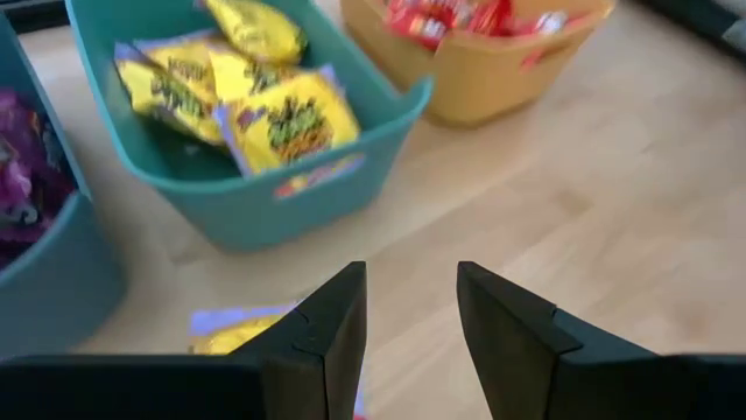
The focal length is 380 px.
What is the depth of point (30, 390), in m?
0.034
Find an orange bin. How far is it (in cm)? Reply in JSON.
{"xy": [487, 79], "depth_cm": 23.5}
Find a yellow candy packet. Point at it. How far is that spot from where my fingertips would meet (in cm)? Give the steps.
Where the fingertips would meet: pixel (411, 280), depth: about 11.0 cm
Yellow candy packet: pixel (161, 98), depth: about 20.4 cm
Forward = object depth - fingertip depth = 20.4 - 11.0 = 9.4 cm
Right of the fingertips: about -12.7 cm
Down from the fingertips: about -8.2 cm
Total distance = sqrt(forward^2 + right^2 + down^2) = sqrt(9.4^2 + (-12.7)^2 + (-8.2)^2) = 17.8 cm
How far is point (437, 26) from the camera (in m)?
0.266
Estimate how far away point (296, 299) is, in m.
0.207
